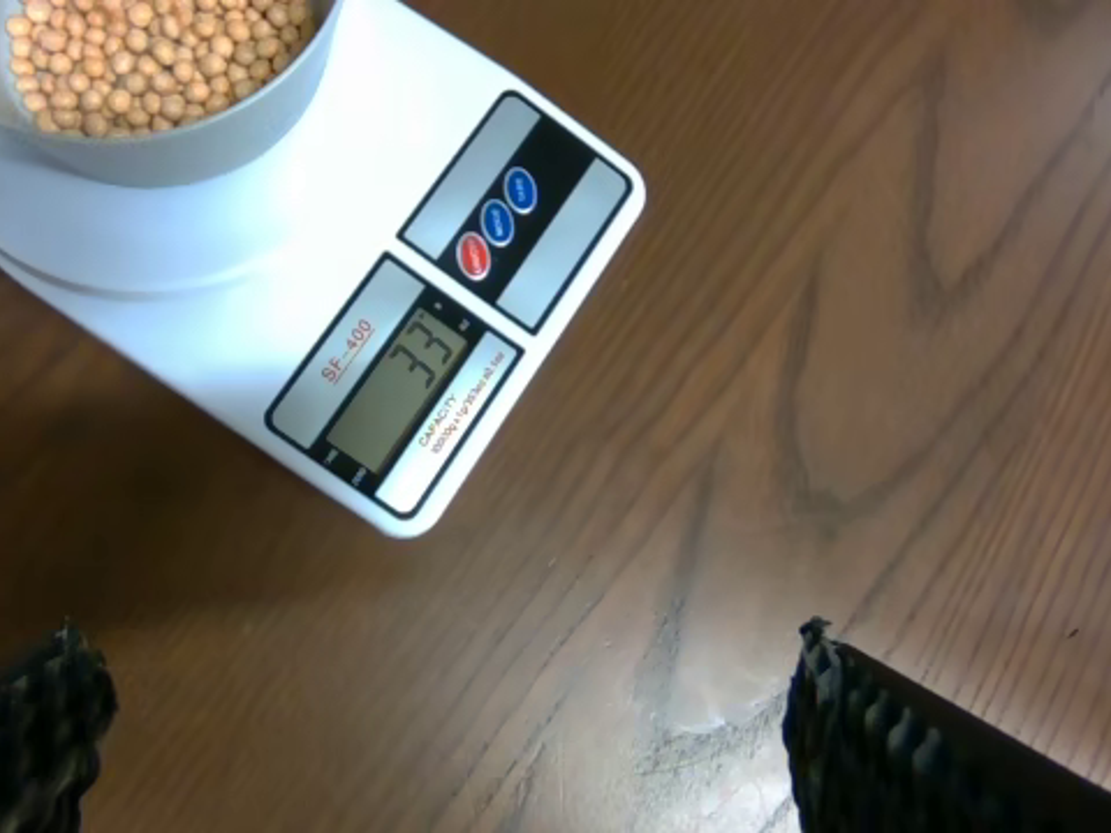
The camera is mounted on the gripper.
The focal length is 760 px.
Suppose I mirror this picture across its horizontal axis. Would the white scale at (343, 288) then appear on the left or right?
=> left
To centre the white scale at (343, 288) in the photo, should the white scale at (343, 288) be slid left or right, as seen from the camera?
=> right
